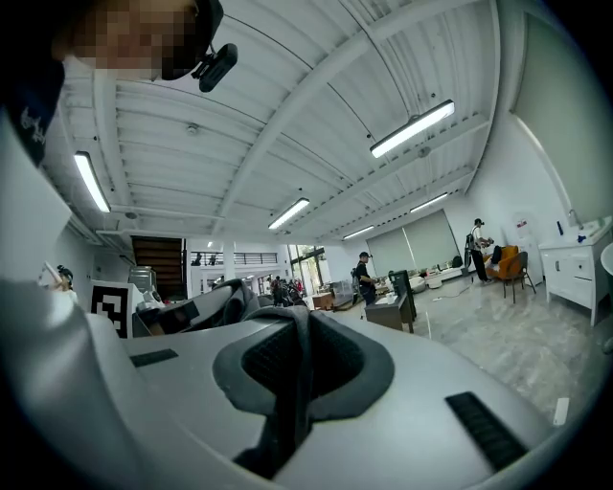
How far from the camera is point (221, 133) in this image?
1252 mm

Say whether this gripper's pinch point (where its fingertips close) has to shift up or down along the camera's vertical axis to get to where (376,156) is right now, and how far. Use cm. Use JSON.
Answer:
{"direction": "up", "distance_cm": 112.3}

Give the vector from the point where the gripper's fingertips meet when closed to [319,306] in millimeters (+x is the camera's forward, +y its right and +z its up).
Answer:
(4321, 370, -2113)

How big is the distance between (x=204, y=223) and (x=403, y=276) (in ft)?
14.757

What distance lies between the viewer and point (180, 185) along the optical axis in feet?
5.660

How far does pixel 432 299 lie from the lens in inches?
116.84

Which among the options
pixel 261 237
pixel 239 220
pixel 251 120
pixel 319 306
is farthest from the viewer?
pixel 319 306

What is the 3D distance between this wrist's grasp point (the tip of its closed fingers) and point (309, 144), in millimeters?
2044

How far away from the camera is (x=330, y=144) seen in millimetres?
1737

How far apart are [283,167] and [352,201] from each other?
2.005 metres

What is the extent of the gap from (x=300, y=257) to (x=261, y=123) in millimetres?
3935

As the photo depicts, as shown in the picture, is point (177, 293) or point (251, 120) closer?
point (251, 120)

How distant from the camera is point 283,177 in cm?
219.5

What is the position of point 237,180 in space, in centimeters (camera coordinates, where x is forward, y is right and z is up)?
(182.1, -99.4, 83.4)

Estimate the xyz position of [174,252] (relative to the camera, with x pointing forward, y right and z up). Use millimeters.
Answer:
(3088, -3602, -331)

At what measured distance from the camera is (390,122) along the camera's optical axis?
4.621 ft

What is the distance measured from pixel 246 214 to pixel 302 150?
193.1cm

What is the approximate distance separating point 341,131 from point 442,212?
448.5 centimetres

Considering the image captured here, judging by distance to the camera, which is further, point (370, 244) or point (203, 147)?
point (370, 244)

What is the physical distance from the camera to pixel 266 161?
71.45 inches

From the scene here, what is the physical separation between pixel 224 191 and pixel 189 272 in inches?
83.60

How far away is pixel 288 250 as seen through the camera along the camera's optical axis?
16.355 ft

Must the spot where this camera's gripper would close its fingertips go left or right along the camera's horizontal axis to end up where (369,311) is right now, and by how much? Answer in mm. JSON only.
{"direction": "right", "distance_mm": 835}

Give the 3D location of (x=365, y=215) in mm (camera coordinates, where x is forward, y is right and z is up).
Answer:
(4358, 1804, 764)

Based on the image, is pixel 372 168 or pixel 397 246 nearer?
pixel 372 168

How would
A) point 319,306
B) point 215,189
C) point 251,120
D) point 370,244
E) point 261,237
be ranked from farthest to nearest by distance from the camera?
point 370,244 > point 319,306 > point 261,237 > point 215,189 > point 251,120

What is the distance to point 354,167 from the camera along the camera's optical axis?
225.2cm
